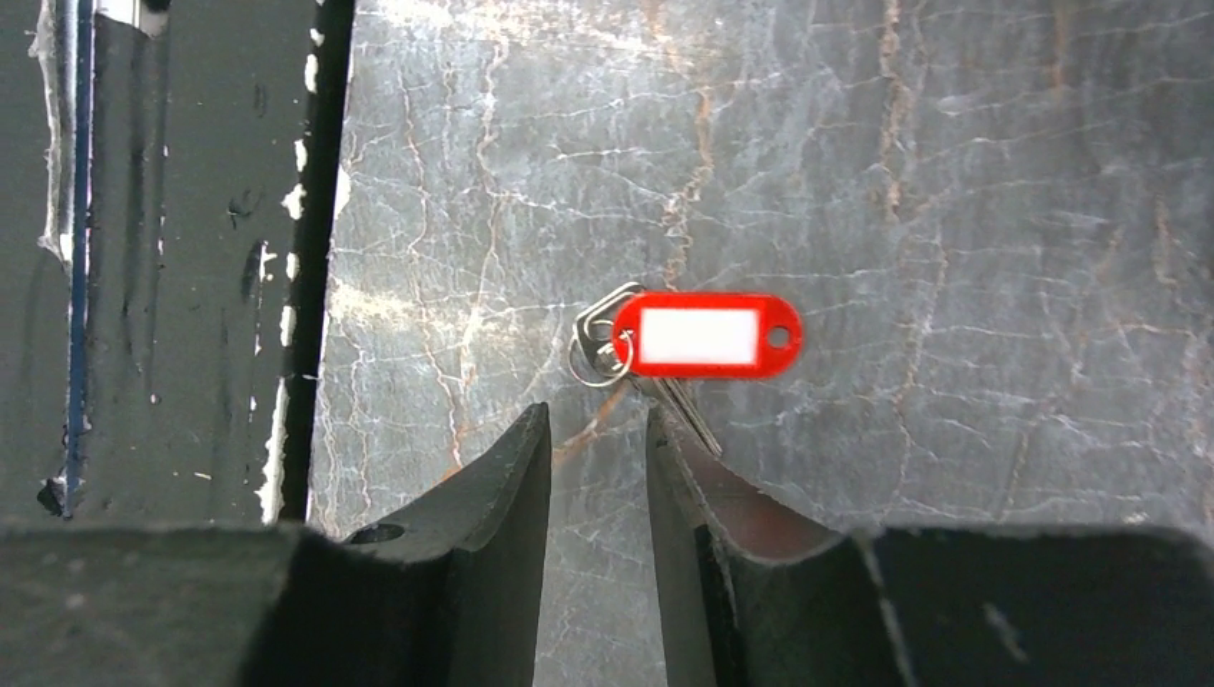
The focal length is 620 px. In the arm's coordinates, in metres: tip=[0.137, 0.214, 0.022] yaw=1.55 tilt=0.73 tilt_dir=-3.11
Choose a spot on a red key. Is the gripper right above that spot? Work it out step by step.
Red key: pixel (702, 335)
Where the gripper would land: (601, 397)
Gap right in the image ≈ 0.027 m
Gap up in the image ≈ 0.018 m
Image right, in the arm's axes = (cos(yaw), sin(yaw)) = (cos(1.55), sin(1.55)) = (0.021, 1.000)
Image up, in the arm's axes = (-sin(yaw), cos(yaw)) = (-1.000, 0.021)
Move = gap right × image right + gap up × image up = 0.027 × (0.021, 1.000) + 0.018 × (-1.000, 0.021) = (-0.017, 0.027) m
New position = tip + move = (0.137, 0.214) + (-0.017, 0.027) = (0.120, 0.241) m
Distance to move = √((-0.017)² + 0.027²) = 0.032 m
Lined up (within 0.02 m)? 0.032 ≥ 0.02, so no
